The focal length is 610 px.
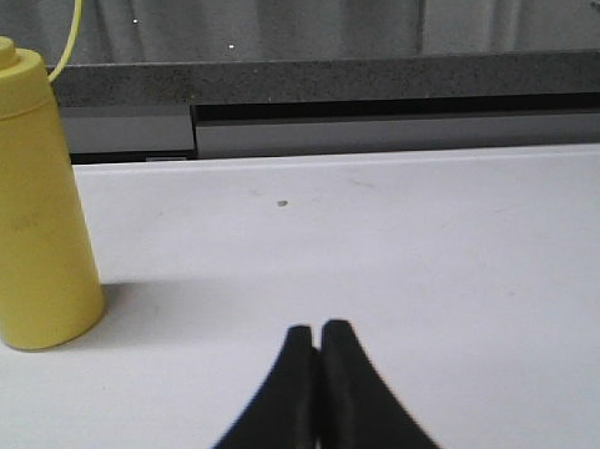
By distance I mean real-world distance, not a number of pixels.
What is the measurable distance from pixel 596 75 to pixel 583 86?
1.4cm

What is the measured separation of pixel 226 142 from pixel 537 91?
29.2 cm

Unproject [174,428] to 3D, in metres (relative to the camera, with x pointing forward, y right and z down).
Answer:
(0.320, -0.064, 0.103)

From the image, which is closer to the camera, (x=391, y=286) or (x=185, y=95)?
(x=391, y=286)

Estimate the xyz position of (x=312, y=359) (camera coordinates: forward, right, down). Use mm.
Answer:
(97, 2, 21)

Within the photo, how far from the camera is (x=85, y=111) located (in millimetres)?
570

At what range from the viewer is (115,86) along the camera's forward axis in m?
0.543

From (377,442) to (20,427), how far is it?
0.302m

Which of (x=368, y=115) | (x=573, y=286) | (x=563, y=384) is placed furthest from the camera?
(x=368, y=115)

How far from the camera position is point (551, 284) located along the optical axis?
406 millimetres

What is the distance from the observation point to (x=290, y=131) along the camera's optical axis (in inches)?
23.05

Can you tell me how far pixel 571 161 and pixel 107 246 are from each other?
411mm

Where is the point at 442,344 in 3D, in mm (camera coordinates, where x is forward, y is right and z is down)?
(363, 84, 71)

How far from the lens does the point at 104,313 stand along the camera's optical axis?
399 millimetres

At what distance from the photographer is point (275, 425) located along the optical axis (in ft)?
0.261

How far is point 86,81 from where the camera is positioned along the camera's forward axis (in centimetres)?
54.1

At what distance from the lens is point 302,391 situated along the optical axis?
8.8 centimetres

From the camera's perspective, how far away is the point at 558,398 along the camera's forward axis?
325 millimetres

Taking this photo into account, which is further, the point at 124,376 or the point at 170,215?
the point at 170,215

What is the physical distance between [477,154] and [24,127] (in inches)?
16.07

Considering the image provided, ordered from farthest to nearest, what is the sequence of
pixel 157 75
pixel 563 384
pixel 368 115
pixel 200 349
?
pixel 368 115 > pixel 157 75 > pixel 200 349 > pixel 563 384

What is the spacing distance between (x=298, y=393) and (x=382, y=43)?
0.529 m
